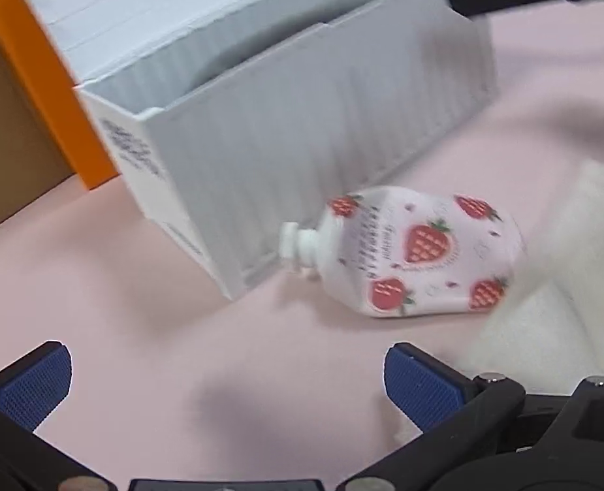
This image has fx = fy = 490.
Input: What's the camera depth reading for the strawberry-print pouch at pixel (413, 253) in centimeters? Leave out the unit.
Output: 18.3
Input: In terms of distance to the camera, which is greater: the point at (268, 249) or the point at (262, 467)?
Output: point at (268, 249)
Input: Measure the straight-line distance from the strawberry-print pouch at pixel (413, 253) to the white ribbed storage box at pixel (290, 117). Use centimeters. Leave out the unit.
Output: 7.6
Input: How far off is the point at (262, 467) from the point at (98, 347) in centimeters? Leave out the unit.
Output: 11.0
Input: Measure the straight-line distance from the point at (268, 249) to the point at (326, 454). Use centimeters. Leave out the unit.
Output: 9.9
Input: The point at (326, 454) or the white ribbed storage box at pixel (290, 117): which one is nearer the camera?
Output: point at (326, 454)
